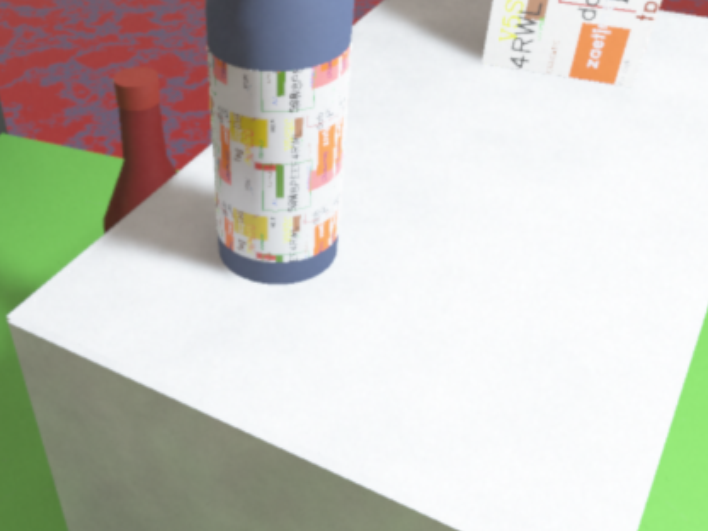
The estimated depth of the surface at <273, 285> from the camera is 41.8 centimetres.
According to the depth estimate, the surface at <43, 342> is 37.8 centimetres from the camera.
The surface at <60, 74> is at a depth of 272.1 centimetres.
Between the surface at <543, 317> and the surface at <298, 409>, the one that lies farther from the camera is the surface at <543, 317>.
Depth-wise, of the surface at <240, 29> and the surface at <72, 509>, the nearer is the surface at <240, 29>.
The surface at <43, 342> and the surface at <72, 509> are 14.9 centimetres apart.
